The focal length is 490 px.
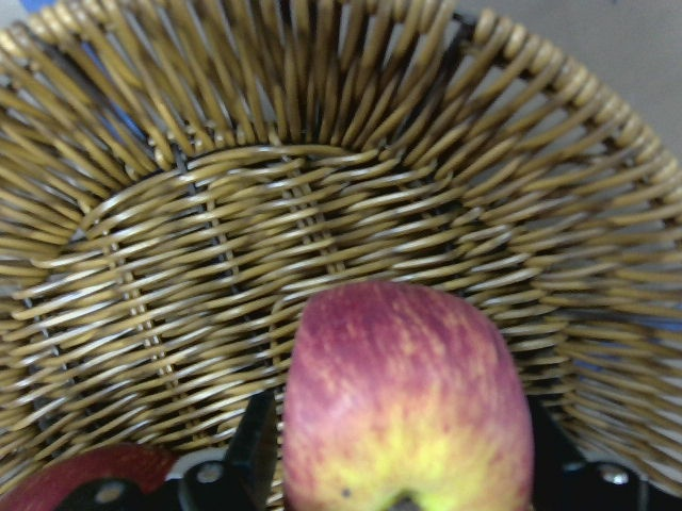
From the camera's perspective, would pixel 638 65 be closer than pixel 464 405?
No

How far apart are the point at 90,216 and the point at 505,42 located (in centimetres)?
13.5

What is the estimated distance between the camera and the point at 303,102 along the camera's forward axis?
0.155 meters

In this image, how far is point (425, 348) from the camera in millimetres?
109

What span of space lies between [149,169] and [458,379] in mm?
117

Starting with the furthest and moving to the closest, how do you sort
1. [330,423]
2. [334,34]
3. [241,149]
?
[241,149]
[334,34]
[330,423]

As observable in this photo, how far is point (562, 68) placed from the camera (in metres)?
0.125

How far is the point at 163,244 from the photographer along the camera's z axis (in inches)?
6.42

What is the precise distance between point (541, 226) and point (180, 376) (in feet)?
0.437

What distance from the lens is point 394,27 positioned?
12.9 cm

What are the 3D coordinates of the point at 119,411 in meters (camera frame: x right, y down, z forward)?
(-0.081, 0.056, 0.177)

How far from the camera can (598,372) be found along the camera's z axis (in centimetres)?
16.6

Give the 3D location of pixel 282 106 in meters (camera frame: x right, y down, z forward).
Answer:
(-0.019, -0.046, 0.153)

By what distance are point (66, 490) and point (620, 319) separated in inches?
6.83

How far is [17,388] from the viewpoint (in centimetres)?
16.9

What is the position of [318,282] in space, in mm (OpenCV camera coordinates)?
(-9, 10, 167)

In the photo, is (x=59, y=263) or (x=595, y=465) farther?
(x=59, y=263)

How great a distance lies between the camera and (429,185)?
6.31 inches

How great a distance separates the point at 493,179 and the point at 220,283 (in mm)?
96

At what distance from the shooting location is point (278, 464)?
0.112 metres

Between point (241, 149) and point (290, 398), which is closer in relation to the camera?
point (290, 398)

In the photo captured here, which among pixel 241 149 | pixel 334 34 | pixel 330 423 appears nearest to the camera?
pixel 330 423
